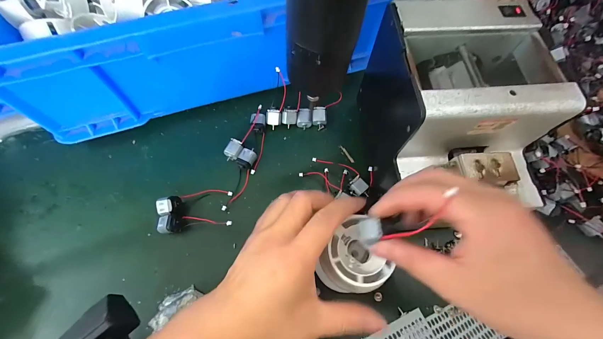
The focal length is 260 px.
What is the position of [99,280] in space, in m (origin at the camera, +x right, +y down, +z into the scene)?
(-0.211, 0.116, 0.275)

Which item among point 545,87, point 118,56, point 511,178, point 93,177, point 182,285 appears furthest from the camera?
point 93,177

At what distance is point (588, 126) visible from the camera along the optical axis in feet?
1.10

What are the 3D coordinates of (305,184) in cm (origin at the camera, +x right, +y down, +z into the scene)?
(0.5, 1.8, 31.9)

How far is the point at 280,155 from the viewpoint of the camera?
1.100 ft

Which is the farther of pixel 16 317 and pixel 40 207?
pixel 40 207

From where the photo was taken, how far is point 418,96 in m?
0.19

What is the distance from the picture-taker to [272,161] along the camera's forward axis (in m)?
0.33

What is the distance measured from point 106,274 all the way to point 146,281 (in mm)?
44

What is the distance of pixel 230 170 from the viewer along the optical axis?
0.32 m

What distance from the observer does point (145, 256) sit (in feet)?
0.94

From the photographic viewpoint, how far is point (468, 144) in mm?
245

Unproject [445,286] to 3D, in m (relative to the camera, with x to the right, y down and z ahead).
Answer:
(0.080, 0.065, 0.147)

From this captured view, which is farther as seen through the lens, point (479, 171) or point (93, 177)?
point (93, 177)

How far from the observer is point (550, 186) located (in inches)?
11.59

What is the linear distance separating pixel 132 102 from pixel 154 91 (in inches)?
1.08

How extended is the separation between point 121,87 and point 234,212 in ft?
0.60

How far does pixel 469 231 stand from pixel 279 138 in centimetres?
25.0

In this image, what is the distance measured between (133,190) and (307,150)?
21.5cm

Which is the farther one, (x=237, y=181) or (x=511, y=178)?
(x=237, y=181)

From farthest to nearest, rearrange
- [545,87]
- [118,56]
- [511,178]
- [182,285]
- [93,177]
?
[93,177] > [182,285] > [118,56] > [511,178] > [545,87]

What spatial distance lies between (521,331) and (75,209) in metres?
0.41

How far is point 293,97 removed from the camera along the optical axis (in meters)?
0.34
